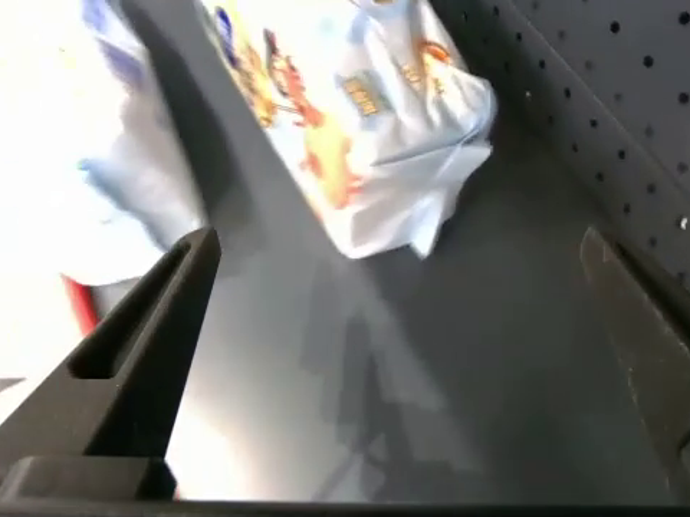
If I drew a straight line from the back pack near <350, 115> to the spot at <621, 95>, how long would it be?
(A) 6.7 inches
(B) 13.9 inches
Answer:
A
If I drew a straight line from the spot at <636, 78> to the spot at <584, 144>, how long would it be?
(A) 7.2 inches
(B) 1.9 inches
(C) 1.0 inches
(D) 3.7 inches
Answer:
B
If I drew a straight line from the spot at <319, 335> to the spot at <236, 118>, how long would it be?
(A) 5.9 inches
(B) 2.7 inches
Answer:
A
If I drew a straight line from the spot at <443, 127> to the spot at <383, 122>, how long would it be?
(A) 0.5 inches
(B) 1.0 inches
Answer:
B
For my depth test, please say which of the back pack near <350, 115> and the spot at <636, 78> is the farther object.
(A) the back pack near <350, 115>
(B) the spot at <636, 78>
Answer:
B
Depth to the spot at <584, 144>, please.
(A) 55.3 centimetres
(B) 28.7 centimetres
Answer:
B
